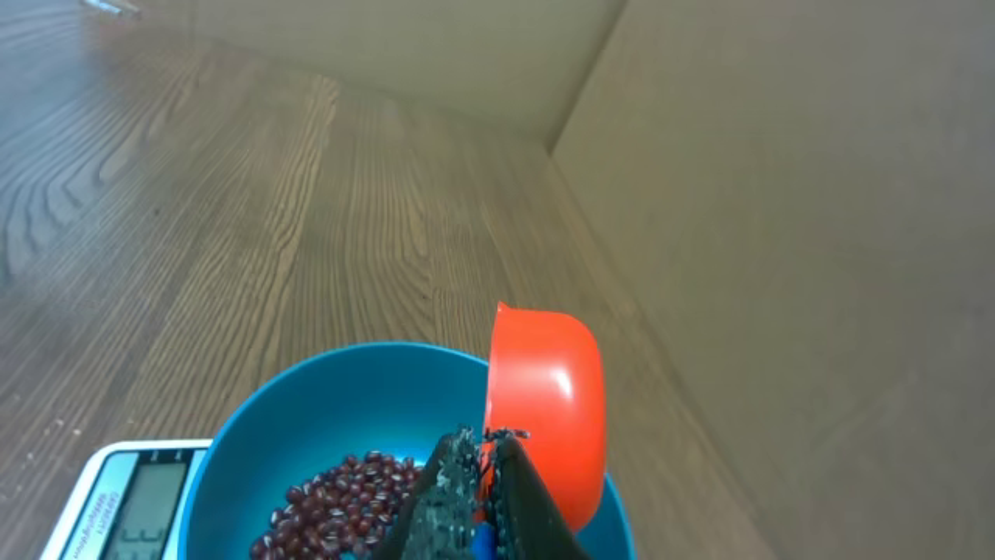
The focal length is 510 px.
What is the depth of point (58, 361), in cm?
28.8
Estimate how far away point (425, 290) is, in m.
0.47
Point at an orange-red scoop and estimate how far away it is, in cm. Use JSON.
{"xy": [544, 374], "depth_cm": 12.2}
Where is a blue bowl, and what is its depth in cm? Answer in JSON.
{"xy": [378, 395], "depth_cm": 25.7}
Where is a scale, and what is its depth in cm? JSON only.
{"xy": [118, 520], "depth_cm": 22.2}
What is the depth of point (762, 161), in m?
0.45
